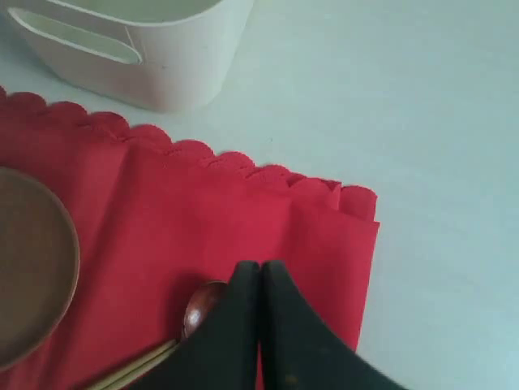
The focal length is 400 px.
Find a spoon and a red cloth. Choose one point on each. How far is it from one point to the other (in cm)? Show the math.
Spoon: at (206, 296), depth ~ 29.6 cm
Red cloth: at (166, 214), depth ~ 31.8 cm
Difference in the image plane ~ 6.8 cm
Depth difference = 31.8 - 29.6 = 2.2 cm
Straight-line distance = sqrt(difference in the image plane**2 + depth difference**2) = sqrt(6.8**2 + 2.2**2) = 7.1 cm
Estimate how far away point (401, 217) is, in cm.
34.1
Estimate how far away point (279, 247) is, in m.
0.32
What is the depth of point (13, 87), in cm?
33.9
